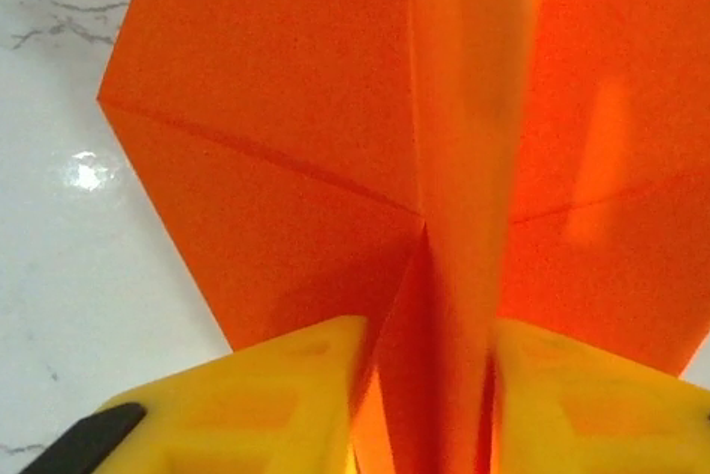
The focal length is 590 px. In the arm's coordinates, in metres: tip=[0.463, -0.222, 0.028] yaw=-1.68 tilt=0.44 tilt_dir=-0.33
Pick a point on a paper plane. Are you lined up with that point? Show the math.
Paper plane: at (470, 36)
Spot straight below the gripper: (428, 348)
Offset right in the image ≈ 0.007 m
Offset up in the image ≈ 0.051 m
Image right, in the arm's axes = (cos(yaw), sin(yaw)) = (cos(-1.68), sin(-1.68)) = (-0.109, -0.994)
Image up, in the arm's axes = (-sin(yaw), cos(yaw)) = (0.994, -0.109)
Move = offset right * image right + offset up * image up = 0.007 * (-0.109, -0.994) + 0.051 * (0.994, -0.109) = (0.050, -0.013) m
Target = tip + move = (0.463, -0.222) + (0.050, -0.013) = (0.513, -0.235) m
Distance to move = sqrt(0.050^2 + (-0.013)^2) = 0.052 m
Lined up (within 0.02 m)? 0.052 >= 0.02, so no
